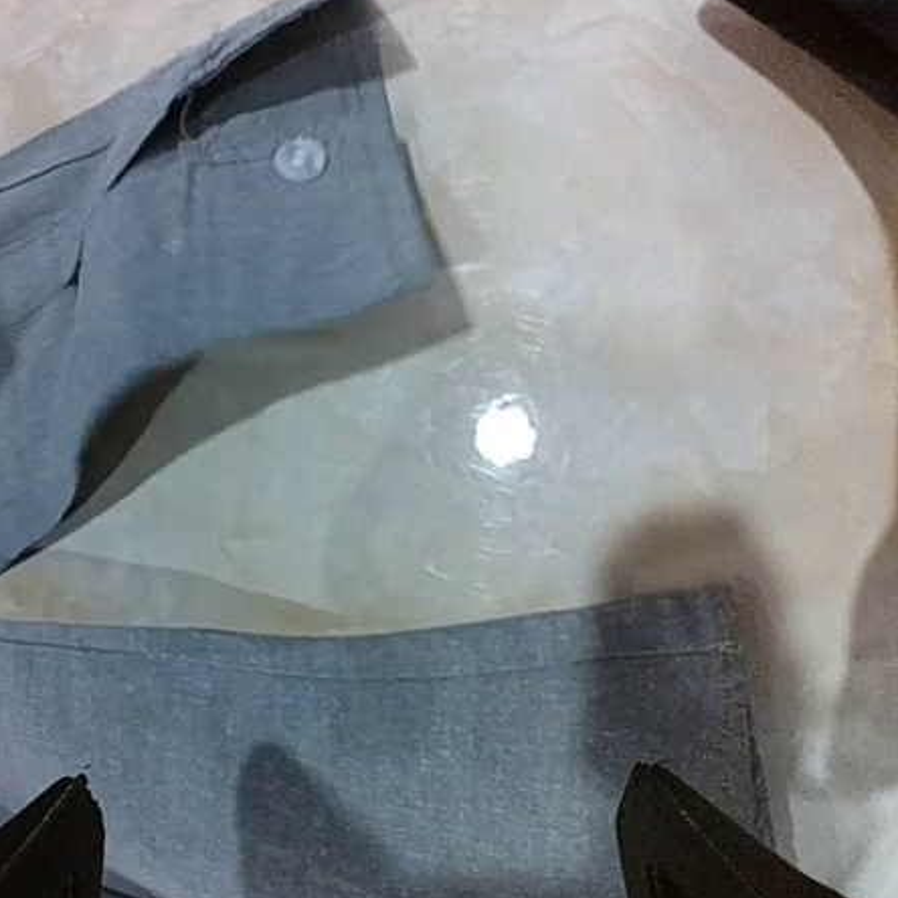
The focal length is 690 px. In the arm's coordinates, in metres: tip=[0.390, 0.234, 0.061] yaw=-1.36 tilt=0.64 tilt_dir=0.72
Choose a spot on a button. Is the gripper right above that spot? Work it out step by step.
Button: at (298, 160)
Going straight down, the gripper lands at: (433, 740)
Offset right in the picture ~ -0.028 m
Offset up in the picture ~ 0.134 m
Picture right, in the arm's axes = (cos(yaw), sin(yaw)) = (cos(-1.36), sin(-1.36)) = (0.209, -0.978)
Picture up, in the arm's axes = (-sin(yaw), cos(yaw)) = (0.978, 0.209)
Move = offset right * picture right + offset up * picture up = -0.028 * (0.209, -0.978) + 0.134 * (0.978, 0.209) = (0.125, 0.055) m
New position = tip + move = (0.390, 0.234) + (0.125, 0.055) = (0.515, 0.289) m
Distance to move = sqrt(0.125**2 + 0.055**2) = 0.137 m
Lined up (within 0.02 m)? 0.137 >= 0.02, so no
